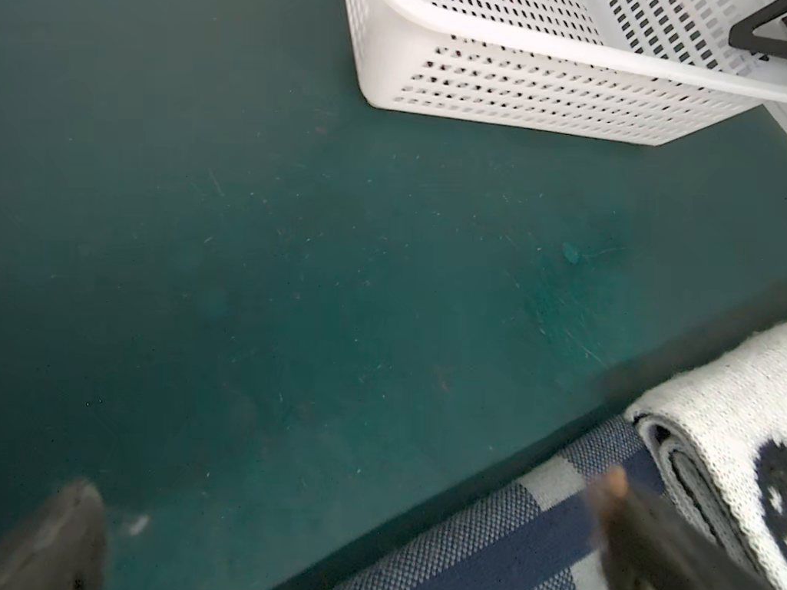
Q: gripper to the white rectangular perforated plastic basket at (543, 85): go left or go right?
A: right
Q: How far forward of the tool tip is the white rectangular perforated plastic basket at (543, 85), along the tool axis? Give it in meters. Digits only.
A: 0.269
